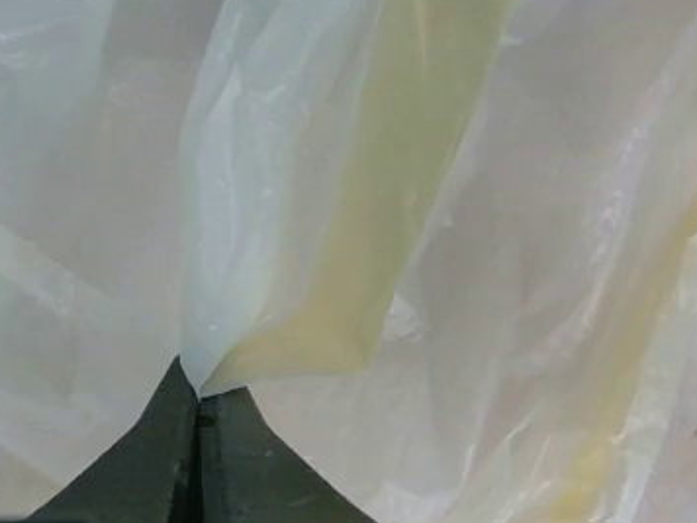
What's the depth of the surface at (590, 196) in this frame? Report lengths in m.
0.279 m
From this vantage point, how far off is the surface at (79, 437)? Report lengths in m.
0.207 m
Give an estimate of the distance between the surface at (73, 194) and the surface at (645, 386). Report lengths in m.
0.185 m
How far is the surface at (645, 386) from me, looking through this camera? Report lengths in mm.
282 mm
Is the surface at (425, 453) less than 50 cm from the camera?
Yes
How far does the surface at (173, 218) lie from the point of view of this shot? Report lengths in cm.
22.2 cm
